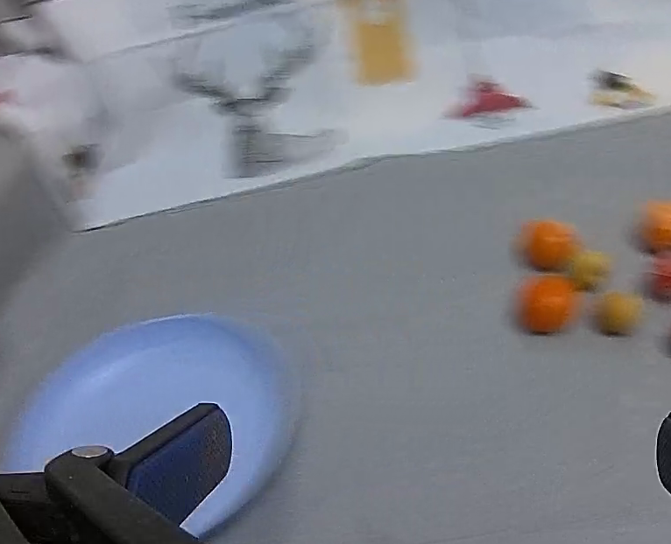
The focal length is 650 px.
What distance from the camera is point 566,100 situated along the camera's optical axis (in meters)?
0.654

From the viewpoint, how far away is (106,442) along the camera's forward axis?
410 millimetres

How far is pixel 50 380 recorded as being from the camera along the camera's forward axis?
17.63 inches

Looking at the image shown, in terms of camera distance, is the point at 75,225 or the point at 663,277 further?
the point at 75,225

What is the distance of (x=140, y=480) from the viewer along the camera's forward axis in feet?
0.324

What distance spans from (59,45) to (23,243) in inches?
10.00

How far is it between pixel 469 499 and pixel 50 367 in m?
0.342

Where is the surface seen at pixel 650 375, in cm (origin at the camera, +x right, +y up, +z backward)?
(19.6, -6.7, -37.5)

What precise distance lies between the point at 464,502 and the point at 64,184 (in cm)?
54.4

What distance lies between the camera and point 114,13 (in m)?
0.688

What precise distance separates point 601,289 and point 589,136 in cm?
24.1

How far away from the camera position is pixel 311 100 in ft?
2.309

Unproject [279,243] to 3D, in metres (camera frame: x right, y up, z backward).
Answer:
(-0.049, 0.025, -0.570)

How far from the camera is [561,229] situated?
464mm

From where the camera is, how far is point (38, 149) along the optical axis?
63.0 centimetres

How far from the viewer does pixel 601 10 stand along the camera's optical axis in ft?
2.125

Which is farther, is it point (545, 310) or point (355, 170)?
point (355, 170)

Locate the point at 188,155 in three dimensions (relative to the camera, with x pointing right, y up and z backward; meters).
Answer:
(-0.165, 0.127, -0.707)

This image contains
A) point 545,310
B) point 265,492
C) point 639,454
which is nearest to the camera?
point 639,454

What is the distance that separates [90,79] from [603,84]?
1.894 ft

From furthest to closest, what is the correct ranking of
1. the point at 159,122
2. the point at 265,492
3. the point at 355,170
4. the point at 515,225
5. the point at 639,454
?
the point at 159,122, the point at 355,170, the point at 515,225, the point at 265,492, the point at 639,454

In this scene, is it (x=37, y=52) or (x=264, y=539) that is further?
(x=37, y=52)

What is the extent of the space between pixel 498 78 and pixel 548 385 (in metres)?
0.401
